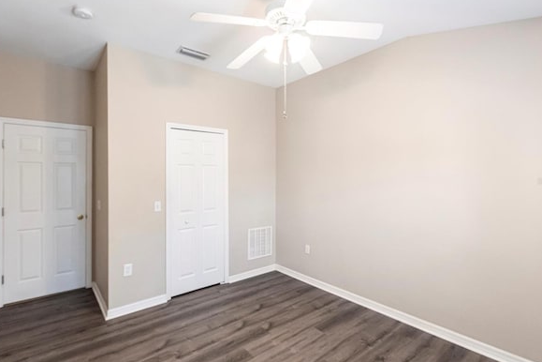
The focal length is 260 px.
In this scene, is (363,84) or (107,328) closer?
(107,328)

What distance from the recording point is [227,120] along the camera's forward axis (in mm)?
3657

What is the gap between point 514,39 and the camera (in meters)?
2.09

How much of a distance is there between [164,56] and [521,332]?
14.0 ft

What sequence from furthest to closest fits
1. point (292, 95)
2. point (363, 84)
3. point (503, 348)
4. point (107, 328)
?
1. point (292, 95)
2. point (363, 84)
3. point (107, 328)
4. point (503, 348)

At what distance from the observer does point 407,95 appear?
8.80 ft

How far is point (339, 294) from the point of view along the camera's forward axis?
10.8 ft

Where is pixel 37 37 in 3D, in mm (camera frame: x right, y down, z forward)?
(-2282, -1407, 2591)

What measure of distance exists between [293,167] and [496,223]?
239cm

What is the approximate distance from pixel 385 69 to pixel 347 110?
1.90 ft

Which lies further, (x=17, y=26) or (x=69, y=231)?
(x=69, y=231)

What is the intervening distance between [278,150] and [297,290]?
205cm

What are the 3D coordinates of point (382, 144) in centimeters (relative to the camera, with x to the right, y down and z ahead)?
(122, -39, 289)

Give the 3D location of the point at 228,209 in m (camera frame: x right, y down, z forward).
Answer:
(-0.59, 0.40, 3.70)

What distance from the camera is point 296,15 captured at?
65.7 inches

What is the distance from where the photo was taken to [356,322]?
2.70m

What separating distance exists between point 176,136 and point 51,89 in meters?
1.59

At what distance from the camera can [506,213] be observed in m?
2.13

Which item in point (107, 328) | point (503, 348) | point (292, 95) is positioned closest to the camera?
point (503, 348)

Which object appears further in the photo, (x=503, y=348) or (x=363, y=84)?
(x=363, y=84)

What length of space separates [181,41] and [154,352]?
2918 mm

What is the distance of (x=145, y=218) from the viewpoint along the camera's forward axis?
2.97m

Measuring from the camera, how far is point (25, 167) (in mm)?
3065
